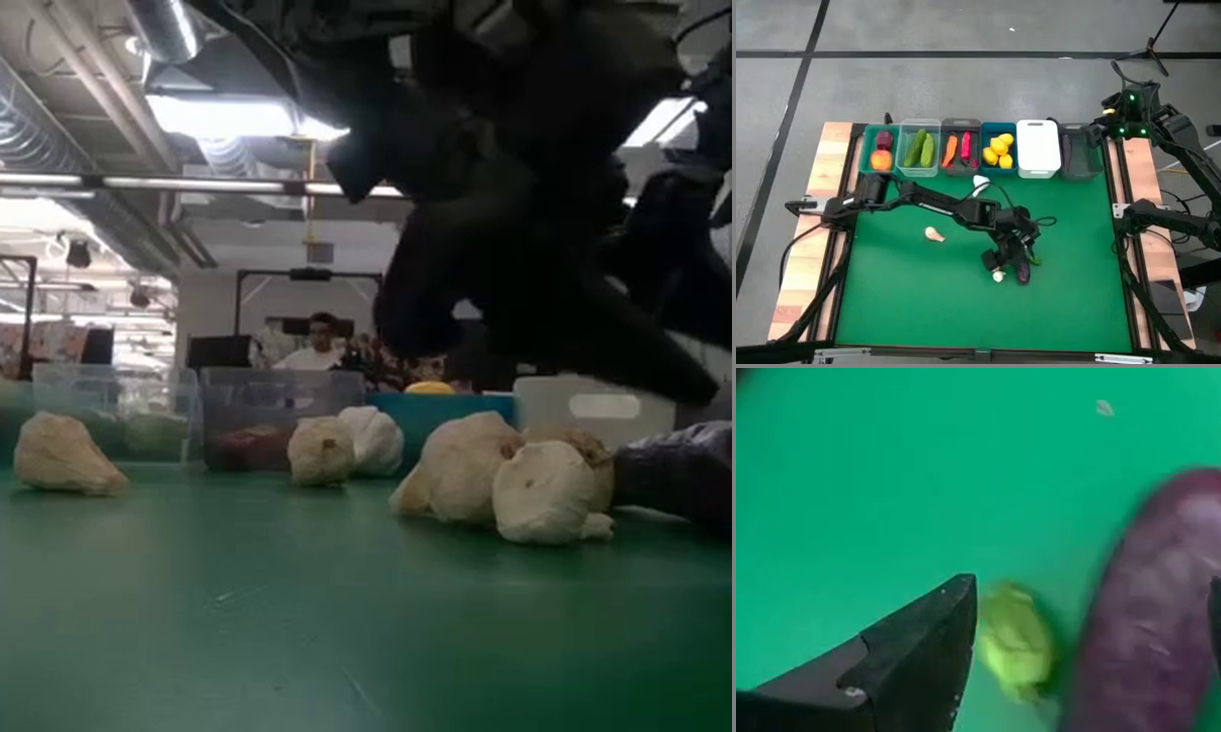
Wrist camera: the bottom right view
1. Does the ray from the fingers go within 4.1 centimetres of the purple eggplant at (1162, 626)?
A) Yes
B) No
A
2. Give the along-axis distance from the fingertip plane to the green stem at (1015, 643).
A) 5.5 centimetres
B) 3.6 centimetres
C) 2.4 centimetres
B
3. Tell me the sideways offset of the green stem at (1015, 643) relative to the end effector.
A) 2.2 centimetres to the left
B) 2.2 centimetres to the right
A
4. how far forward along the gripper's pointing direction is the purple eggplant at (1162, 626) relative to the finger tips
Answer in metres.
0.013 metres.
